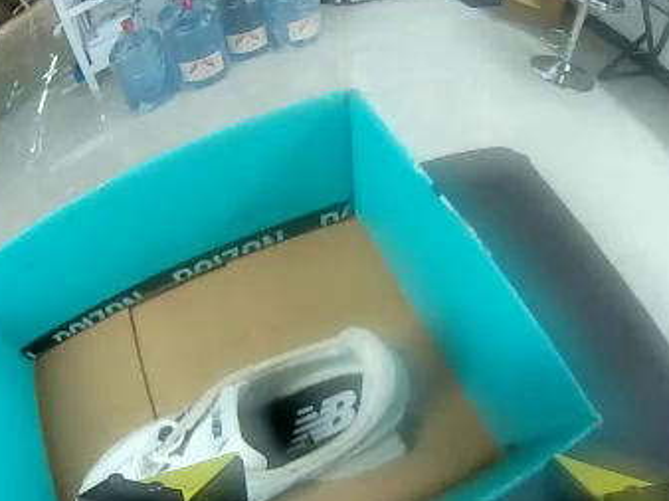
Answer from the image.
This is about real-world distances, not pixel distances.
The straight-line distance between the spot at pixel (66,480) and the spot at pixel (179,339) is 18.6 cm.
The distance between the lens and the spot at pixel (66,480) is 29.4 cm.
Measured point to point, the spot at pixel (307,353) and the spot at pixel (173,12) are 215.5 cm apart.
